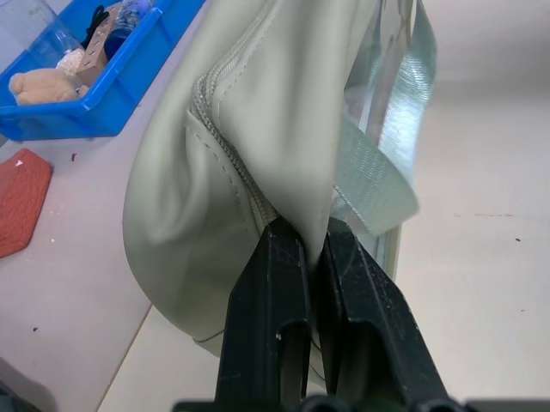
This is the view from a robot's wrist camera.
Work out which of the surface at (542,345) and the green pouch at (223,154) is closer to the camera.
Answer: the green pouch at (223,154)
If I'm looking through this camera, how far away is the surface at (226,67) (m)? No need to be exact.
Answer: 0.10 metres
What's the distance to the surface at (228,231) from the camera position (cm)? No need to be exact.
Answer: 10 centimetres
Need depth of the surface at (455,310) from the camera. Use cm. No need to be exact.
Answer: 19 centimetres
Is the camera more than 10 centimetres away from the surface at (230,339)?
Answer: no
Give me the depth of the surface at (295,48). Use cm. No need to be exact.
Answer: 9 centimetres
